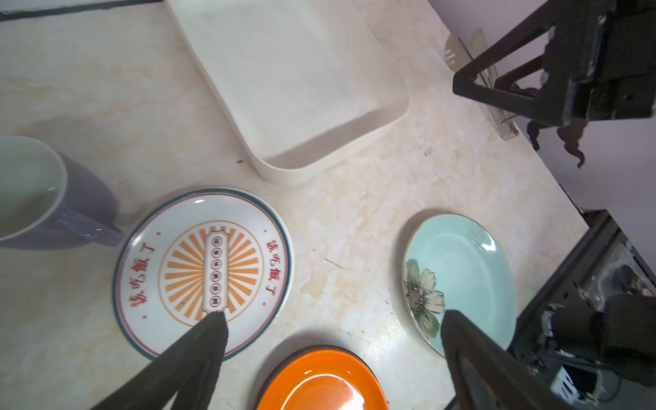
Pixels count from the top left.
Would turning the camera right swing it toward or away from the teal-rimmed white plate at [456, 268]?
toward

If air were blown at the orange sunburst from the photo's middle outward, which way would the orange sunburst be pushed, left or right?
left

